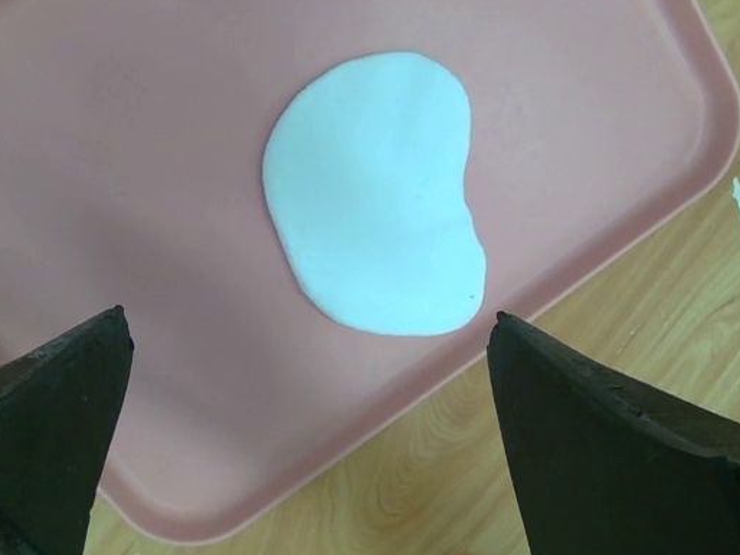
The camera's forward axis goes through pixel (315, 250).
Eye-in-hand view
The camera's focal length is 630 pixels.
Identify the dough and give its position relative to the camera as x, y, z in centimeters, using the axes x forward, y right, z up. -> (24.4, 2.1, 4.4)
